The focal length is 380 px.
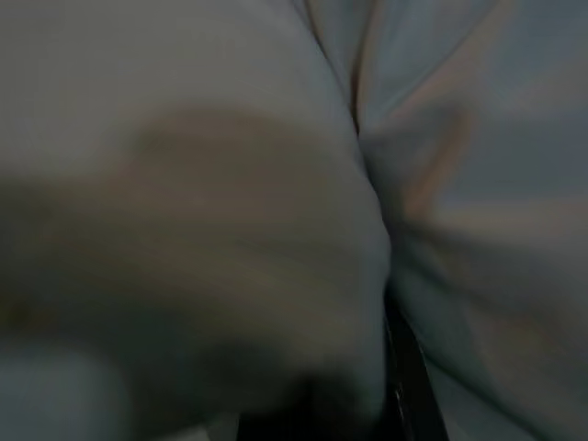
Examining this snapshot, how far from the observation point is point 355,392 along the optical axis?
63mm

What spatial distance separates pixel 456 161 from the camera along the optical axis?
0.073m

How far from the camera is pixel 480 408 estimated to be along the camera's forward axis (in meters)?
0.073

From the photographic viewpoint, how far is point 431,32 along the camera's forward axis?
0.077 meters

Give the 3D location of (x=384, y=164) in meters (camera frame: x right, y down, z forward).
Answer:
(0.018, -0.011, 0.078)

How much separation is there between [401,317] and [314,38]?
6.2 centimetres

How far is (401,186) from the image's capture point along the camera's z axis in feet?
0.252

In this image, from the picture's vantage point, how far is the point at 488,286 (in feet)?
0.233

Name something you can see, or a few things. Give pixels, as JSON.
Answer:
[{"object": "pillow fabric", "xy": [276, 183]}]

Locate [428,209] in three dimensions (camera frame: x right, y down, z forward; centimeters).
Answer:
(2.6, -0.2, 7.3)

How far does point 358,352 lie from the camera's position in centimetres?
6.3

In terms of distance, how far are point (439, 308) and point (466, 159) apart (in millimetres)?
30

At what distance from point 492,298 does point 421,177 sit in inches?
1.06

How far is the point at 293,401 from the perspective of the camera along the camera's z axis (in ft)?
0.206
